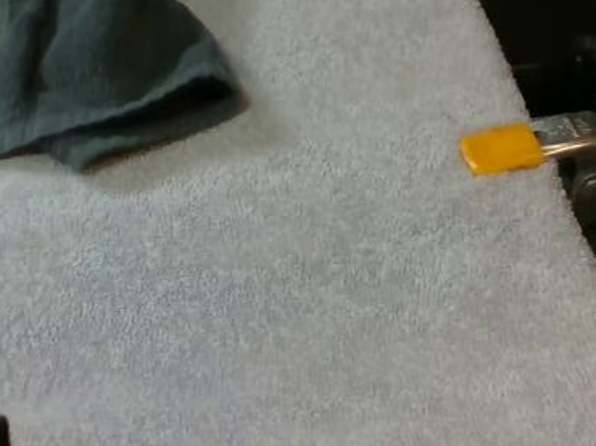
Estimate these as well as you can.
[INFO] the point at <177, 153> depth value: 49 cm
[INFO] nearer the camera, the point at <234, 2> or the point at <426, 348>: the point at <426, 348>
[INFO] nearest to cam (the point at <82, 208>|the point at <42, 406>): the point at <42, 406>
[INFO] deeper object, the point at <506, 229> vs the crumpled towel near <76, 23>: the crumpled towel near <76, 23>
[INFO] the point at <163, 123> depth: 50 cm
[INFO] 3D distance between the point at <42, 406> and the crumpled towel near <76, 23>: 23 cm
